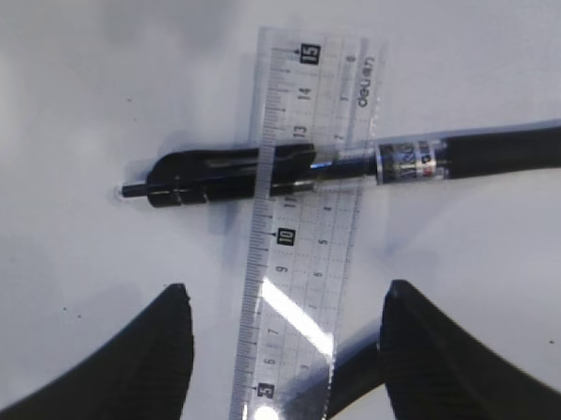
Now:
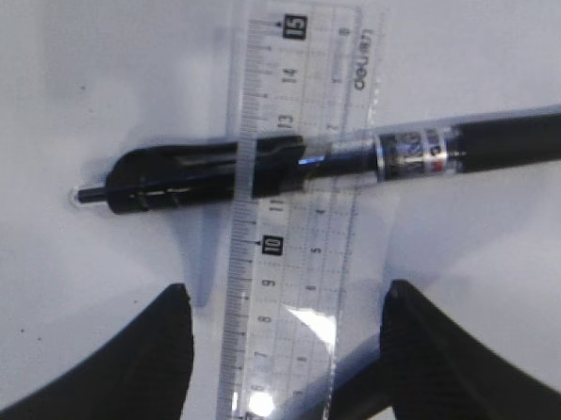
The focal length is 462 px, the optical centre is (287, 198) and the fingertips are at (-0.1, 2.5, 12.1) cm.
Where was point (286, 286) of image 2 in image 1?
[297, 272]
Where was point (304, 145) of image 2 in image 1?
[315, 152]
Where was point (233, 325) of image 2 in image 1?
[250, 305]
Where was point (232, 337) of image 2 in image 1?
[249, 316]
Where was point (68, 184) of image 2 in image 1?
[113, 181]
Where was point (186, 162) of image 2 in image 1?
[214, 164]
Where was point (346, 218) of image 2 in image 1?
[349, 215]
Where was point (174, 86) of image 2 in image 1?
[206, 100]
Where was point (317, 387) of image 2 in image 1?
[321, 363]
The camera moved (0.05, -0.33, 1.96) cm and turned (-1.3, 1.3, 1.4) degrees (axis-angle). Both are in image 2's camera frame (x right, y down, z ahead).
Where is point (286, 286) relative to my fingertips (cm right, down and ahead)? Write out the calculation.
In image 1: (297, 272)
Lens distortion: small
Corrected for the turn = (297, 272) rotated by (1.3, -1.3, -1.4) degrees = (288, 261)
Shift in y = 261 - 286 = -25 px
Pixels from centre = 261 - 198 = 63 px
Depth = (focal length * move down - pixels from centre * move ahead) / shift = (462 * (-0.33) - 63 * 1.96) / (-25) = (-152.46 - 123.48) / (-25) = -275.94 / (-25) = 11.0 cm
Right of the camera = (x - centre x) * depth / focal length = (286 - 287) * 11.0 / 462 = 0.0 cm
Down from the camera = (y - centre y) * depth / focal length = (286 - 198) * 11.0 / 462 = 2.1 cm
From the fingertips = (right, down, depth) - fingertips = (0.0, 2.1, 11.0) - (-0.1, 2.5, 12.1) = (0.1, -0.4, -1.1) cm
Between the fingers? yes
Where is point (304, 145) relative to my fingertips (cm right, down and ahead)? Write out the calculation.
In image 1: (315, 152)
Lens distortion: small
Corrected for the turn = (315, 152) rotated by (1.3, -1.3, -1.4) degrees = (303, 141)
Shift in y = 141 - 145 = -4 px, too small to triangulate
Estimated depth: about 10.8 cm
Right of the camera = (x - centre x) * depth / focal length = (304 - 287) * 10.8 / 462 = 0.4 cm
Down from the camera = (y - centre y) * depth / focal length = (145 - 198) * 10.8 / 462 = -1.2 cm
From the fingertips = (right, down, depth) - fingertips = (0.4, -1.2, 10.8) - (-0.1, 2.5, 12.1) = (0.5, -3.7, -1.3) cm
Between the fingers? no
